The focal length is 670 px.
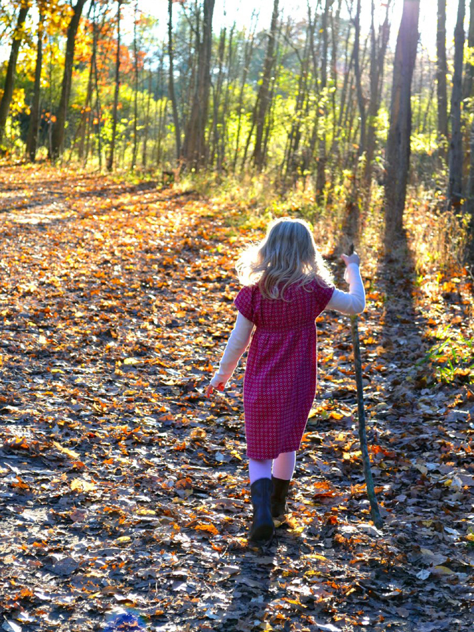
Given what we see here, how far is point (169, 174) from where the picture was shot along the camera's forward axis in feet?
69.5

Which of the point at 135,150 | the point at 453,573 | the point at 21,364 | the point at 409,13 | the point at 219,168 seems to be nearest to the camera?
the point at 453,573

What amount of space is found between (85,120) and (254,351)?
86.8 ft

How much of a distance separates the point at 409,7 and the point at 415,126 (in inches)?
1101

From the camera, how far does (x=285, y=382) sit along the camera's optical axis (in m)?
3.57

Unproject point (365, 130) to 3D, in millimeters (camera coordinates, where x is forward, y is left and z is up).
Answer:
(17438, -3346, 4817)

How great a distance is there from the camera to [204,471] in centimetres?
455

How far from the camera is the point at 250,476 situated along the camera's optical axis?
365 centimetres

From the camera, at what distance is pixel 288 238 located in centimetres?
347

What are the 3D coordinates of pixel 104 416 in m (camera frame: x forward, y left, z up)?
(5.25, 1.04, -0.79)

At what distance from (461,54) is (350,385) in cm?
827

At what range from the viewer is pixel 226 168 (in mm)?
21828

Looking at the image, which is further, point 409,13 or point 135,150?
point 135,150

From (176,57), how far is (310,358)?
68.3ft

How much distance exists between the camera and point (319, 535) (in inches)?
148

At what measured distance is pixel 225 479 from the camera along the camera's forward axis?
14.6 feet

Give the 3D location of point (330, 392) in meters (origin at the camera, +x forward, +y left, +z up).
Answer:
(6.11, -0.86, -0.70)

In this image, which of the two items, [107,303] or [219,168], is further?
[219,168]

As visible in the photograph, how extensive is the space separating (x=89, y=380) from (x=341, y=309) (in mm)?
3037

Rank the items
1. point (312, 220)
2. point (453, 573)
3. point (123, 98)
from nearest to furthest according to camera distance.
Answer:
1. point (453, 573)
2. point (312, 220)
3. point (123, 98)

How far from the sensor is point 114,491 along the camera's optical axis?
13.3 feet

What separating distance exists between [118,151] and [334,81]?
25.7 meters
